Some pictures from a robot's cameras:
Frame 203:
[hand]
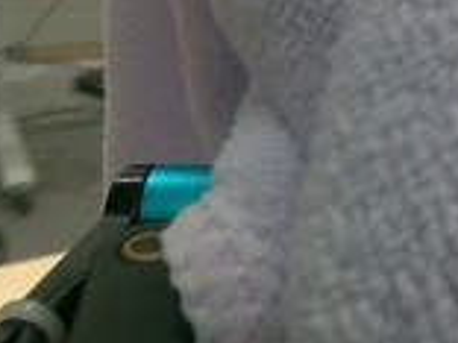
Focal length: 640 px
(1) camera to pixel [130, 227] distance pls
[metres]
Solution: 0.085
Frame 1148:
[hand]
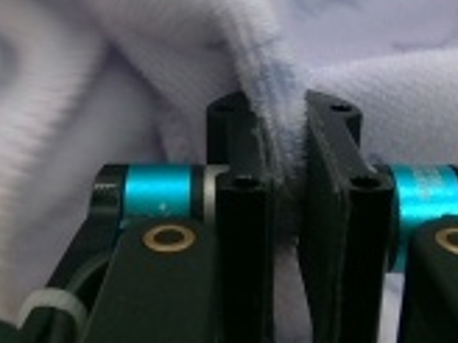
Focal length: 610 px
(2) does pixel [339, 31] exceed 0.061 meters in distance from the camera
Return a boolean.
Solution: true
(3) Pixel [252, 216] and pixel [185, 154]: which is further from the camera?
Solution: pixel [185, 154]
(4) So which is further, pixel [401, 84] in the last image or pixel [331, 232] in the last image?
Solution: pixel [401, 84] in the last image
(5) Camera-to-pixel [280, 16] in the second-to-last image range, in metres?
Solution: 0.072
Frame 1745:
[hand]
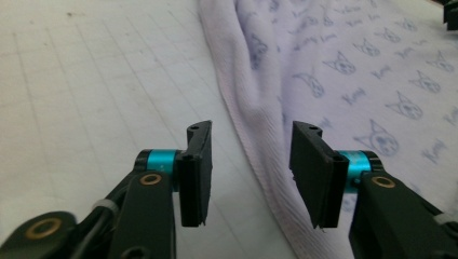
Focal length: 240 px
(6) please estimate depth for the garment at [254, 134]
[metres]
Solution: 0.143
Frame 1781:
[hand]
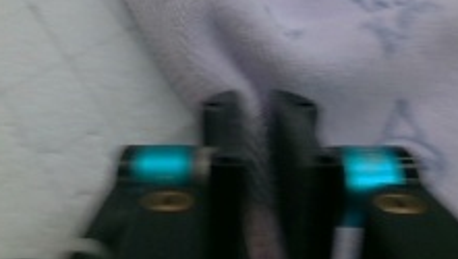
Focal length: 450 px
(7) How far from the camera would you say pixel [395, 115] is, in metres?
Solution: 0.118
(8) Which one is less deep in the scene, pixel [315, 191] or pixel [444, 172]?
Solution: pixel [315, 191]
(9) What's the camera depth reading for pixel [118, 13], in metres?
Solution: 0.129
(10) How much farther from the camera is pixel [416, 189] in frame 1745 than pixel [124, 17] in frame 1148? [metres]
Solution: 0.021
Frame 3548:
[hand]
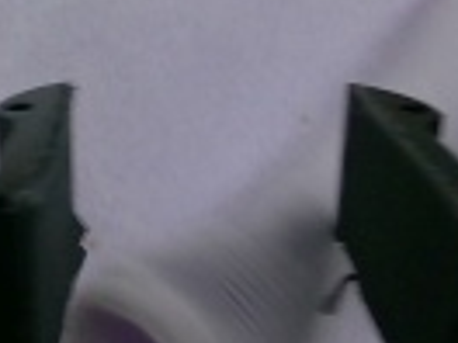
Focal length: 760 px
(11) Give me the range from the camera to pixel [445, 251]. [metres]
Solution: 0.082
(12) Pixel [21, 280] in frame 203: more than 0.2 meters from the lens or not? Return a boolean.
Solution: true
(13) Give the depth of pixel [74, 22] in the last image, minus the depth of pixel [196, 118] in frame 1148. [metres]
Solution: 0.077
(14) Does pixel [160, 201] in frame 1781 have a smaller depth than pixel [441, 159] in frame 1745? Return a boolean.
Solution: true
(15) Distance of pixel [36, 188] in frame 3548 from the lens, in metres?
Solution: 0.074
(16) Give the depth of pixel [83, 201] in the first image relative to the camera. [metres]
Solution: 1.682
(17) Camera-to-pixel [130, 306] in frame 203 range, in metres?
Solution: 0.071
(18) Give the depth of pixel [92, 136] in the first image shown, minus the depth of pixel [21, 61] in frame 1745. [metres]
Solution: 1.849
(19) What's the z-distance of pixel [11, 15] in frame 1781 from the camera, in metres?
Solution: 0.129
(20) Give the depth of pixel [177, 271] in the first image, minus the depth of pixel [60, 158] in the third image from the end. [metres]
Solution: -0.043
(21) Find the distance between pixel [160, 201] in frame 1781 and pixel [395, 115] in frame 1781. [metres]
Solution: 0.074
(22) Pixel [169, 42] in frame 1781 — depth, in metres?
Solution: 0.111
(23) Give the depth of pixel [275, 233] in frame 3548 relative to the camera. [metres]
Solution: 0.131
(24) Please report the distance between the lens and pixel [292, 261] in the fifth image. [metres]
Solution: 0.129
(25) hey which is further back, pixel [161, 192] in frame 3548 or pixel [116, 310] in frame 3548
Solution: pixel [161, 192] in frame 3548
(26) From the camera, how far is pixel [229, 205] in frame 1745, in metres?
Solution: 0.114
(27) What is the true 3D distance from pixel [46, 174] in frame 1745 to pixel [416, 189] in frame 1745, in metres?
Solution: 0.191
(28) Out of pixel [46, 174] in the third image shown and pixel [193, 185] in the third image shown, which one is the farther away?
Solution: pixel [46, 174] in the third image shown
